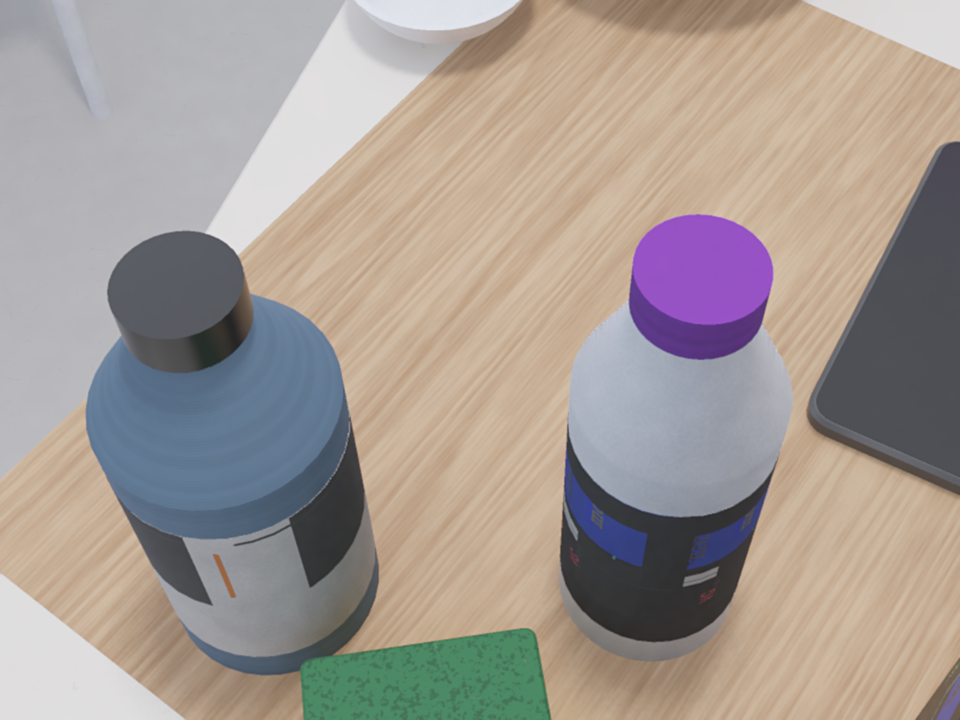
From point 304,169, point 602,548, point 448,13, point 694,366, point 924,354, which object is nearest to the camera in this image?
point 694,366

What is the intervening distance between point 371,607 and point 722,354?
0.168m

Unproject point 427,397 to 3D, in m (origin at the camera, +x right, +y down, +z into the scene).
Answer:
(-0.018, 0.013, 0.455)

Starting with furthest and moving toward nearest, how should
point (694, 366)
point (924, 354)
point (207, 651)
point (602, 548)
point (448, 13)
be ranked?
point (448, 13), point (924, 354), point (207, 651), point (602, 548), point (694, 366)

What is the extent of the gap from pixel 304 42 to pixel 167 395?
5.514ft

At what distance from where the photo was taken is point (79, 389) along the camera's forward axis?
1.585m

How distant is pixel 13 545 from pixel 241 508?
146mm

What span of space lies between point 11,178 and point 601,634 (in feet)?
5.123

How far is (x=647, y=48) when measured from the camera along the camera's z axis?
1.797 ft

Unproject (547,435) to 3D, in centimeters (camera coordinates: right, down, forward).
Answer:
(2.2, 2.5, 44.5)

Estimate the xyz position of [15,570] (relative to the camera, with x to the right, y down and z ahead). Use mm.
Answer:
(-146, 66, 422)

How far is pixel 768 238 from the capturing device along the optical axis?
49.0 cm

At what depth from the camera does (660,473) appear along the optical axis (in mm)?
310

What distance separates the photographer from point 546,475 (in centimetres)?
43.7

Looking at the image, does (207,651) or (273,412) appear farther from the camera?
(207,651)

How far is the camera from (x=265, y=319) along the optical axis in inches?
12.43

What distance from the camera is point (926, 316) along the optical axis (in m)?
0.459

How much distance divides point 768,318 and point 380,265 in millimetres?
140

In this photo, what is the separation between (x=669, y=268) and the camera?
0.287 metres

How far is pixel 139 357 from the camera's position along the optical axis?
0.297m

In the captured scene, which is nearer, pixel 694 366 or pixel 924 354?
pixel 694 366

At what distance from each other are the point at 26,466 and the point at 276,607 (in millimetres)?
128

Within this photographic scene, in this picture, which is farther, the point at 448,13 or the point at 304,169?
the point at 448,13
